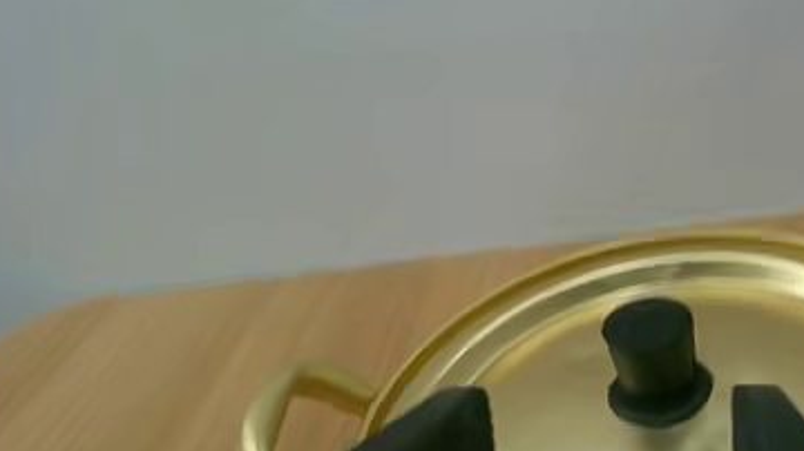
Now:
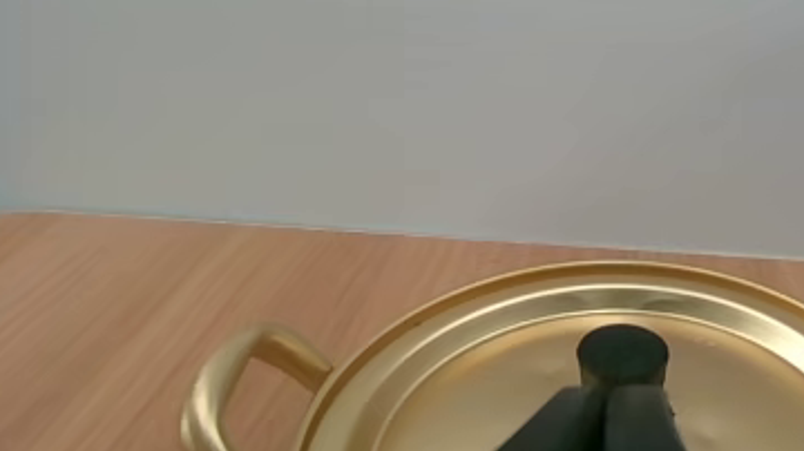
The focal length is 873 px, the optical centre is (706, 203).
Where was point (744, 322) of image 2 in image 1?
[769, 274]
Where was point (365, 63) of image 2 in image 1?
[368, 95]
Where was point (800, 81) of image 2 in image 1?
[795, 27]
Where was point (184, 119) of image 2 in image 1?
[211, 184]
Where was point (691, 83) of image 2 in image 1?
[687, 51]
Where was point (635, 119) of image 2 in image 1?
[640, 98]
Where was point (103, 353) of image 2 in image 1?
[178, 419]
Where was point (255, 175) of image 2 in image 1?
[289, 224]
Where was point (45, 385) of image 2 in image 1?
out of view
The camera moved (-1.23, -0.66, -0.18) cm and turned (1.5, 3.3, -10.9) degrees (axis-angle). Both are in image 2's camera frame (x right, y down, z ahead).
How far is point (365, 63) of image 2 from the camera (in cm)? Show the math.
Same point in image 1: (368, 95)
Lens distortion: small
Without the rotation = (368, 95) rotated by (-1.5, -3.3, 10.9) degrees = (336, 48)
Parallax in x = 336 - 365 = -29 px
Pixels from centre = 336 - 706 = -370 px
Depth = (focal length × move right - pixels from centre × move ahead) / parallax = (873 × (-1.23) - (-370) × (-0.18)) / (-29) = (-1073.79 - 66.6) / (-29) = -1140.39 / (-29) = 39.3 cm
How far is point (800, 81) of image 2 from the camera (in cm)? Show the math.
Same point in image 1: (795, 27)
Lens distortion: small
Without the rotation = (795, 27) rotated by (-1.5, -3.3, 10.9) degrees = (774, 66)
Parallax in x = 774 - 800 = -26 px
Pixels from centre = 774 - 706 = 68 px
Depth = (focal length × move right - pixels from centre × move ahead) / parallax = (873 × (-1.23) - 68 × (-0.18)) / (-26) = (-1073.79 - (-12.24)) / (-26) = -1061.55 / (-26) = 40.8 cm
